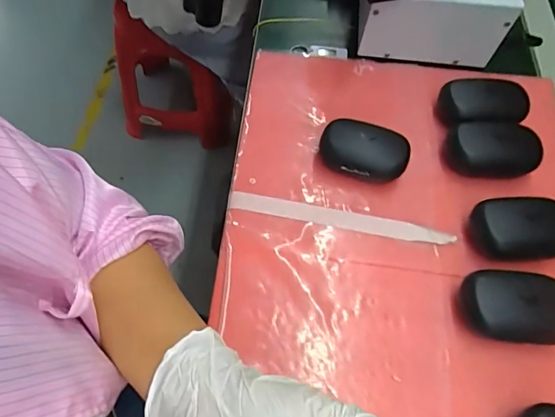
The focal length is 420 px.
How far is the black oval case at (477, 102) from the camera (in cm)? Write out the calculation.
Edges: (435, 104), (529, 98)
Physical size ≈ 10.0 cm
Apparent size = √((529 - 435)² + (104 - 98)²) = 94 px
Depth = focal length · physical size / apparent size = 420 · 10.0 / 94 = 44.7 cm
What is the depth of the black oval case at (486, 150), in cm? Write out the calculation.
Edges: (441, 149), (543, 152)
Physical size ≈ 10.3 cm
Apparent size = √((543 - 441)² + (152 - 149)²) = 102 px
Depth = focal length · physical size / apparent size = 420 · 10.3 / 102 = 42.4 cm
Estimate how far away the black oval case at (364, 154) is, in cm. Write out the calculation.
Edges: (320, 138), (408, 162)
Physical size ≈ 9.3 cm
Apparent size = √((408 - 320)² + (162 - 138)²) = 91 px
Depth = focal length · physical size / apparent size = 420 · 9.3 / 91 = 42.9 cm
